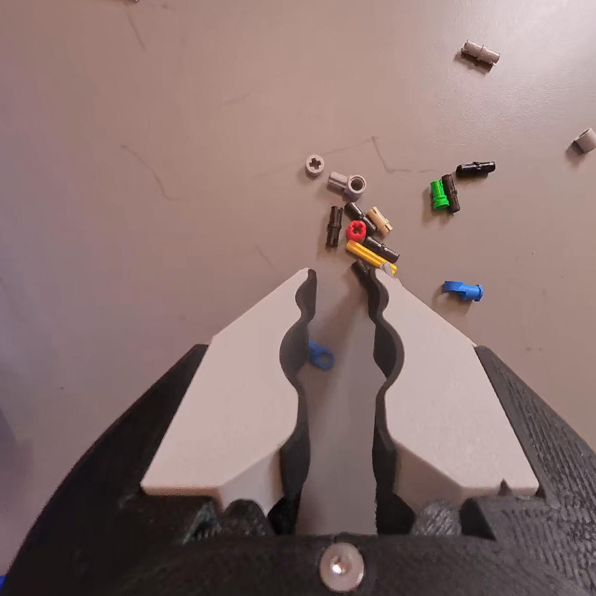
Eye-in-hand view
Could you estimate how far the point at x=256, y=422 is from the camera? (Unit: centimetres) 7.6 cm
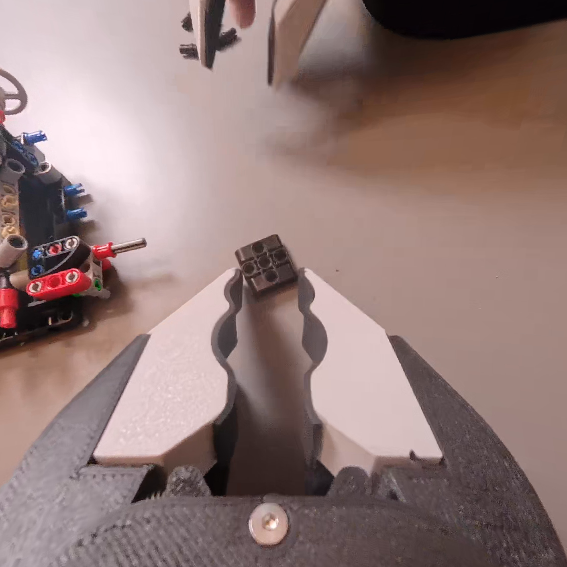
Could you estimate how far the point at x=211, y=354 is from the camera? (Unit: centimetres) 8.6 cm
